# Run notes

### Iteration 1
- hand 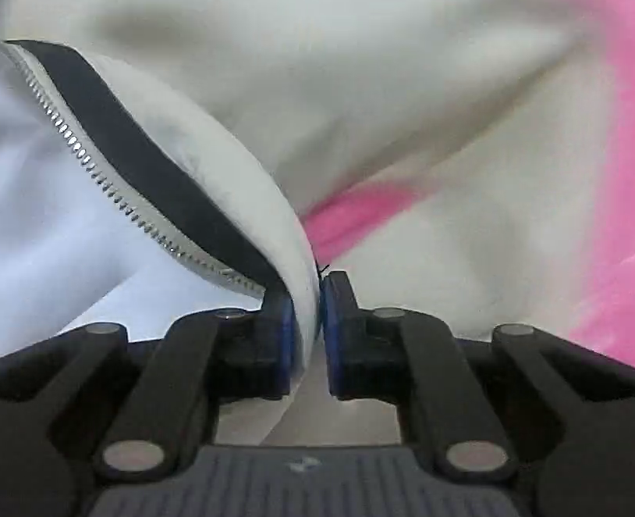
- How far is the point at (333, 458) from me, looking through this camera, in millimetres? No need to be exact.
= 64
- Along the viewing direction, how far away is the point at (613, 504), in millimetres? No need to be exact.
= 54
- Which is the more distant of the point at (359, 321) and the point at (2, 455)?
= point at (359, 321)

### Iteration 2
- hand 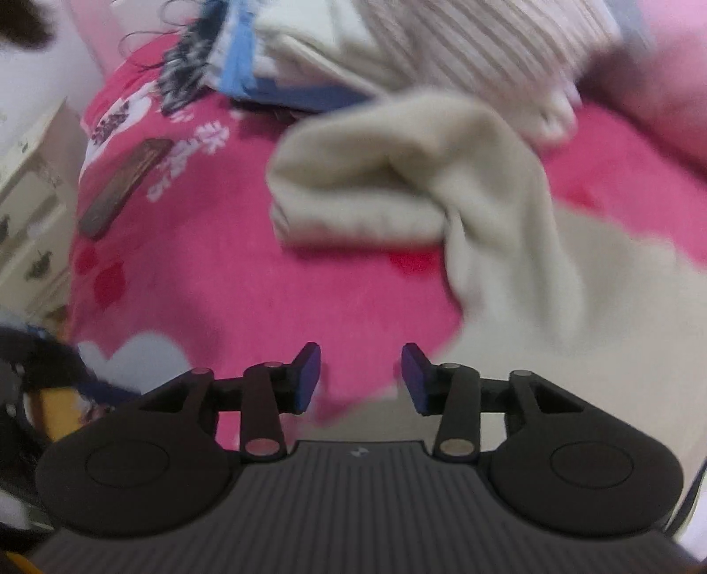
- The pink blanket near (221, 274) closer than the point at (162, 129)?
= yes
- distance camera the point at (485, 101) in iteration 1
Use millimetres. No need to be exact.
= 238

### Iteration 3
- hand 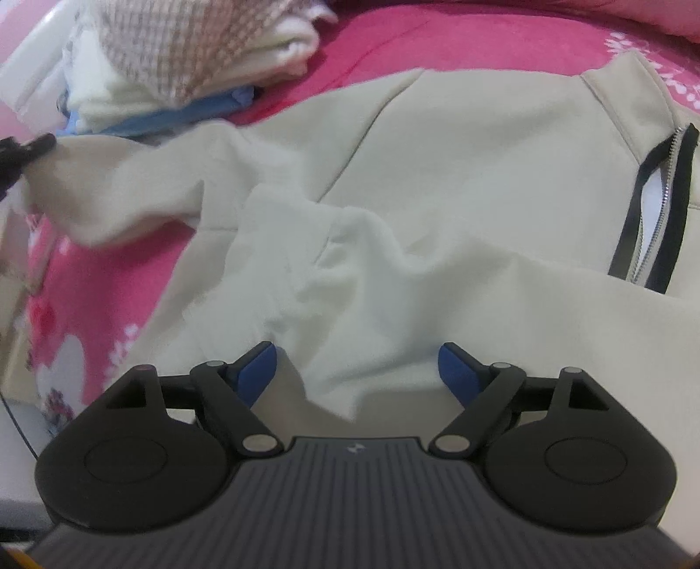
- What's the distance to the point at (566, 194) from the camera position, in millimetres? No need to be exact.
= 135
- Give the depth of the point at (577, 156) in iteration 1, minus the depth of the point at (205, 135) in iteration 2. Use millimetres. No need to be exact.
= -84
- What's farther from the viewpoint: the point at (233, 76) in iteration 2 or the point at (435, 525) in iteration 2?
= point at (233, 76) in iteration 2
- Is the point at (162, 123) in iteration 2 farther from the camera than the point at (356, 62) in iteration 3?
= yes
